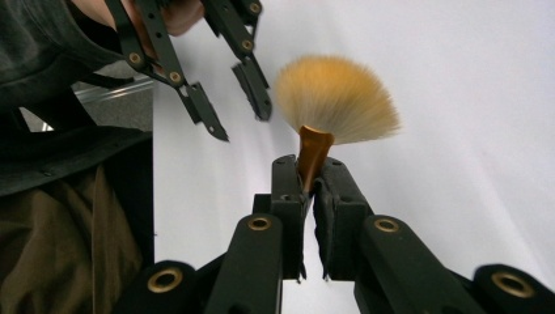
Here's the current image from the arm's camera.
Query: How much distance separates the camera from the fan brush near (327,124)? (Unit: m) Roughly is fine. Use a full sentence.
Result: Relative to the camera, the fan brush near (327,124) sits at a depth of 0.08 m.
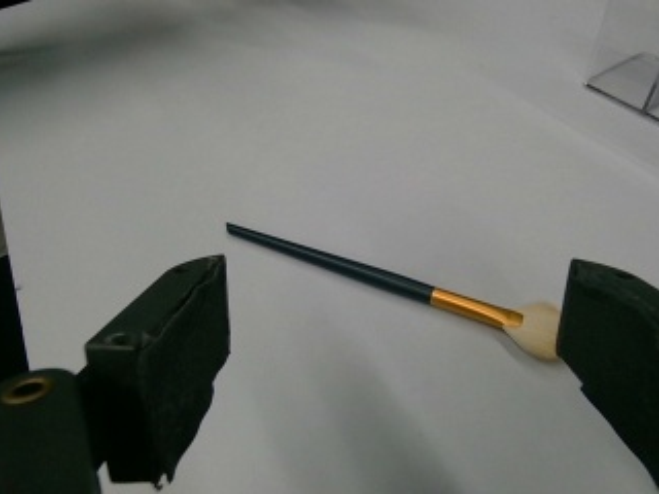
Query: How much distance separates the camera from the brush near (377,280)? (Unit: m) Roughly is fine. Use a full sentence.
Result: Relative to the camera, the brush near (377,280) sits at a depth of 0.19 m.
